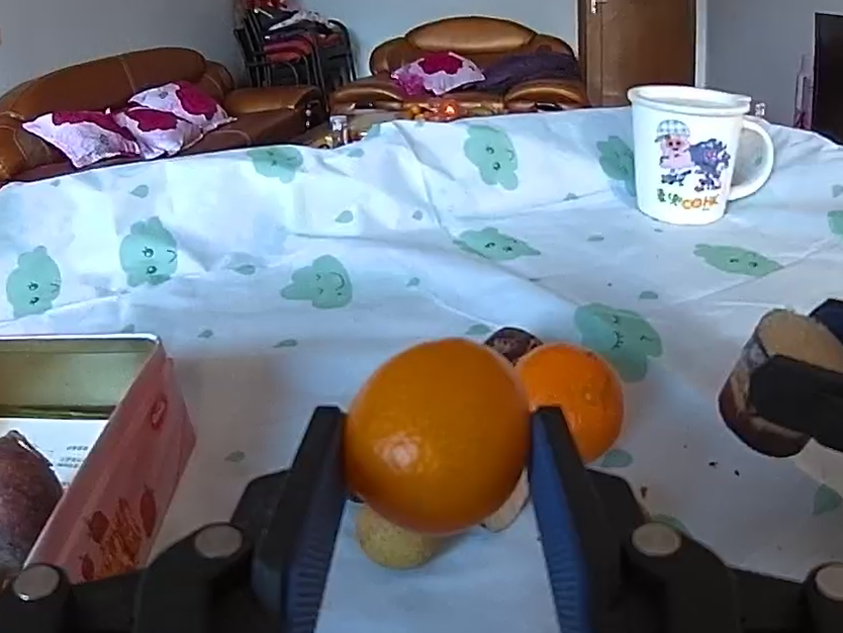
1. With x set to the white cartoon mug's center column, would img[:, x:] contain the orange at column 435, row 432's center?
no
2. Would the white cartoon mug be left of centre in a horizontally flipped copy of this image?
yes
3. If you ran a tape measure from the lens to each object, which of the orange at column 435, row 432 or the white cartoon mug would give the larger reading?
the white cartoon mug
4. In a depth map from this camera where larger values mean farther, would the orange at column 435, row 432 have a larger value than the white cartoon mug?
no
5. Turn the image upside down: which of the orange at column 435, row 432 or the white cartoon mug would now appear higher?
the orange
6. A horizontal line sweeps down the photo from the top edge. Which of the white cartoon mug or the orange at column 435, row 432 does it touch first?
the white cartoon mug
